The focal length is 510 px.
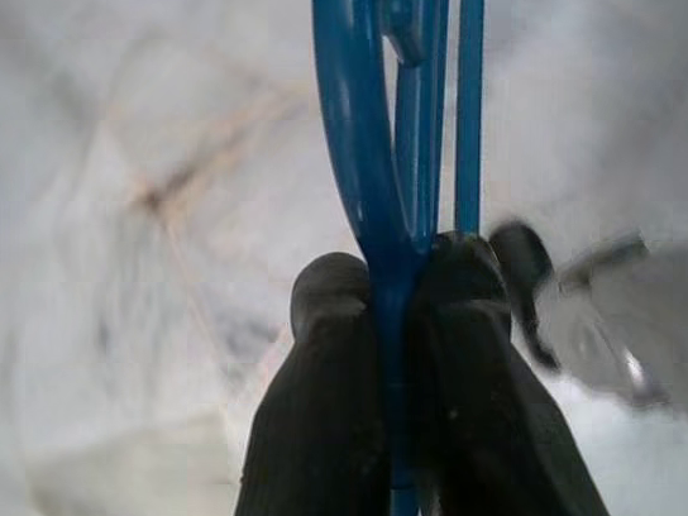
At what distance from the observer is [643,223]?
0.580 m

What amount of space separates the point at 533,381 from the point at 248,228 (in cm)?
62.9

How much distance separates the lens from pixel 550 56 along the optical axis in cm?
59.5

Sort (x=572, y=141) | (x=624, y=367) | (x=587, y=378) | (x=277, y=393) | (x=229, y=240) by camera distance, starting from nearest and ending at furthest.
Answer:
(x=277, y=393), (x=624, y=367), (x=587, y=378), (x=572, y=141), (x=229, y=240)

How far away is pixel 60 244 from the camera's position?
0.764 metres

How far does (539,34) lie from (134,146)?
1.797ft

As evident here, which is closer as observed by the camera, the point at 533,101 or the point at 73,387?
the point at 533,101

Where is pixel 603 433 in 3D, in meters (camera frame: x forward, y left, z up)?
(0.597, -0.312, -0.210)

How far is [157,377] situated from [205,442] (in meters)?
0.113

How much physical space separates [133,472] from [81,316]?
0.238 metres

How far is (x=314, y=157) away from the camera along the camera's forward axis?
2.138 feet

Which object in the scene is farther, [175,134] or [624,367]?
[175,134]

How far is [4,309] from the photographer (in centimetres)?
79.8

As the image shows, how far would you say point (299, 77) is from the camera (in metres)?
0.644

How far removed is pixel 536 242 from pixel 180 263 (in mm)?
465

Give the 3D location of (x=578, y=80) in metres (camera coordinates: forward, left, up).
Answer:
(0.590, -0.275, 0.208)

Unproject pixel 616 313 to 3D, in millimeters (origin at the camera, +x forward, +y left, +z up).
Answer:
(265, -145, -29)

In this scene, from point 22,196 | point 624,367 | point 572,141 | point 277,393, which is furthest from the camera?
point 22,196

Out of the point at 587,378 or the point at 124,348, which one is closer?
the point at 587,378

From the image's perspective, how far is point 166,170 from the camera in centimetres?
70.0

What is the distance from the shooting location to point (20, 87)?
2.786 feet

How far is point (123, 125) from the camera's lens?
730 millimetres

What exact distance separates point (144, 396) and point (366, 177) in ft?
2.435
